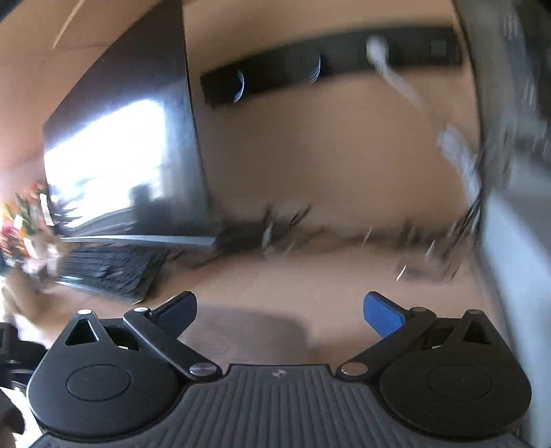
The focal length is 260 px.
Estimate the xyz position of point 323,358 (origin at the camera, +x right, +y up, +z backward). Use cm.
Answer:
(3.9, -11.1, -21.9)

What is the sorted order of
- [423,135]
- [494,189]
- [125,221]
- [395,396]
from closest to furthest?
[395,396] < [494,189] < [423,135] < [125,221]

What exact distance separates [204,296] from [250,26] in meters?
0.462

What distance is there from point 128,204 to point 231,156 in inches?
8.38

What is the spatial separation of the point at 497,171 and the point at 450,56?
194mm

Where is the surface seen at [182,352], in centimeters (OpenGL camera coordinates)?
(-2.8, -3.2, -6.5)

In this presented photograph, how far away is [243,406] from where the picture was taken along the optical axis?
0.046 metres

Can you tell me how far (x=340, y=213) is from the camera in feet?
1.420

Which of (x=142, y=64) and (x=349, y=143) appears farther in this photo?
(x=349, y=143)

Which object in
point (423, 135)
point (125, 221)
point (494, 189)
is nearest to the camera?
point (494, 189)

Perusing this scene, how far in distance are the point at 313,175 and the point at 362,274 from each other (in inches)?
7.47

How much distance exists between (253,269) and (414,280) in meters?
0.234

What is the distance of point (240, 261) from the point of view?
16.61 inches

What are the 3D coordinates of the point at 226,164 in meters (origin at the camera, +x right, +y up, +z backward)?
(-0.102, 0.140, -0.462)

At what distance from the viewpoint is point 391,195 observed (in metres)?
0.396

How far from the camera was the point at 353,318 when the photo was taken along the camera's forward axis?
259 mm

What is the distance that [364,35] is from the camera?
0.917 ft

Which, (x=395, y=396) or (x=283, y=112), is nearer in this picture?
(x=395, y=396)

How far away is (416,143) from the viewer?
0.347 meters

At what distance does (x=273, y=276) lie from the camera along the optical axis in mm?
363

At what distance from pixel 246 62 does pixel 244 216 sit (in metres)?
0.293

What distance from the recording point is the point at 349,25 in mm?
284

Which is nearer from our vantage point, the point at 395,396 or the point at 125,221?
the point at 395,396
